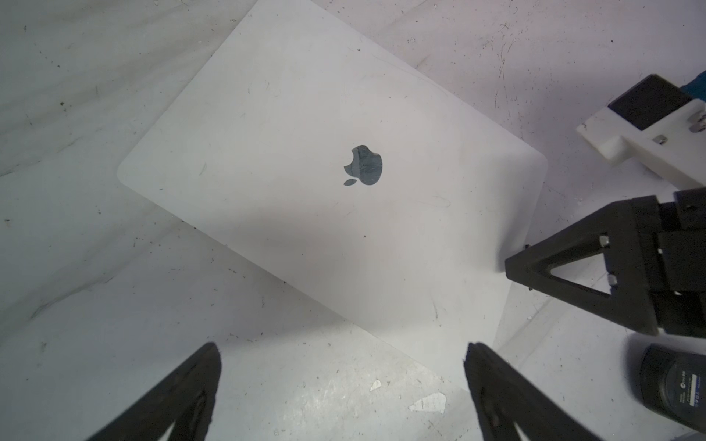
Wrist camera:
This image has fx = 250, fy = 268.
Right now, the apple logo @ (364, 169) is 14.1 cm from the gripper tips.
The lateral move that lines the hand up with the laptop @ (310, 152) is 3.0 cm to the left.
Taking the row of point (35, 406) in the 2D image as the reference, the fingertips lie above it.
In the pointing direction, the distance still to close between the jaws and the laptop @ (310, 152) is 13.9 cm.
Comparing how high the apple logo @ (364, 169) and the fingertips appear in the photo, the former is higher.
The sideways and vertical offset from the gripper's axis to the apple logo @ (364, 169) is 1.4 cm to the right and 2.9 cm up.
